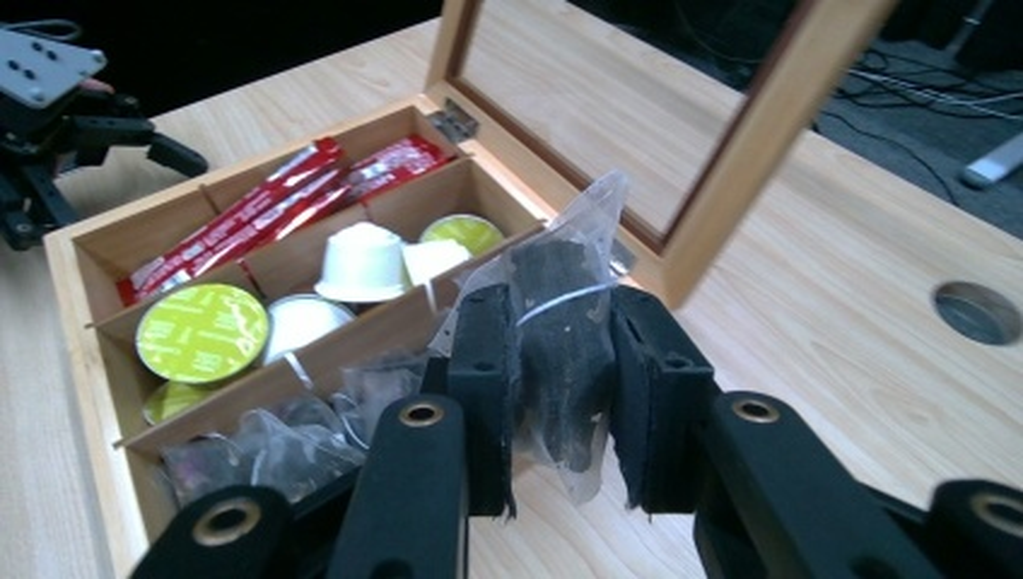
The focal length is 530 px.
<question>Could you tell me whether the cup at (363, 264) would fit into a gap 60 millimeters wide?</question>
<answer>Yes</answer>
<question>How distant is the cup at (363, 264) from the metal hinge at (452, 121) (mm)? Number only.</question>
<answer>120</answer>
